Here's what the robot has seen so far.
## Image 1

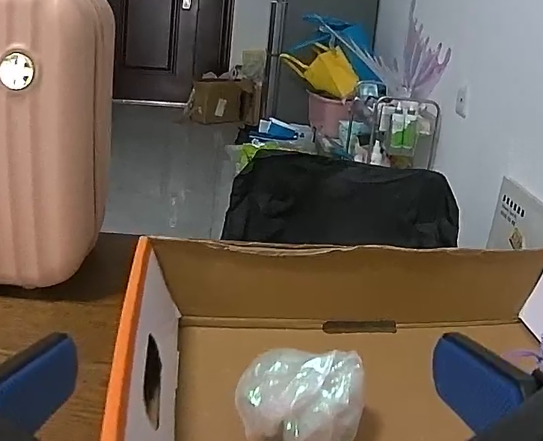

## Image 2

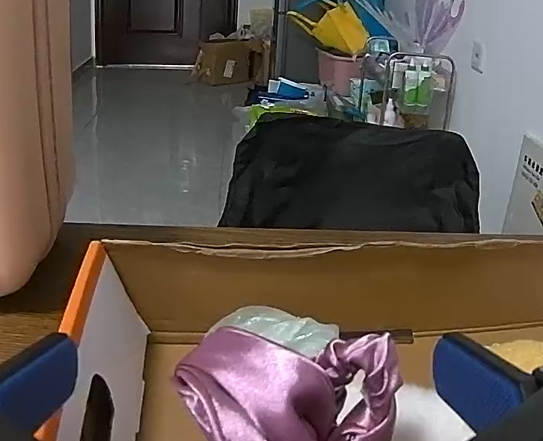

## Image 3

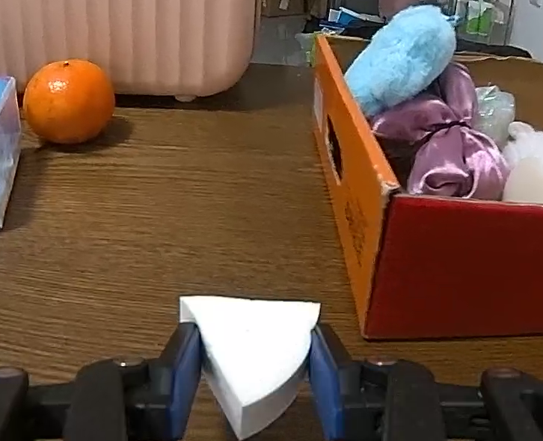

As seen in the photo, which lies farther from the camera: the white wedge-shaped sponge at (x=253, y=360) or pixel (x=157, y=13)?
pixel (x=157, y=13)
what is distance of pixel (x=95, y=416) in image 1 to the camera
0.304 m
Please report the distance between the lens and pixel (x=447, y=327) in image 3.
0.227 m
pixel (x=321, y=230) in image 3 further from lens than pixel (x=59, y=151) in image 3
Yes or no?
no
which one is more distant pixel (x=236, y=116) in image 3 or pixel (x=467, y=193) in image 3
pixel (x=236, y=116) in image 3
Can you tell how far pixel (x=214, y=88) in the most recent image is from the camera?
0.421 m
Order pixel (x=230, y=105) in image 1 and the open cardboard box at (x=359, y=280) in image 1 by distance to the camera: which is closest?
the open cardboard box at (x=359, y=280) in image 1
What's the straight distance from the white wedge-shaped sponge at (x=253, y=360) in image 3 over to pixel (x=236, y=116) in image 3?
0.309 m
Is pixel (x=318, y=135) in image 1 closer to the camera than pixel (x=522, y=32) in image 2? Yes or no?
no
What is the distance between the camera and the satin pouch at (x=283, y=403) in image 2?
0.160 m
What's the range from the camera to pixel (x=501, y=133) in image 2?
1.523 m
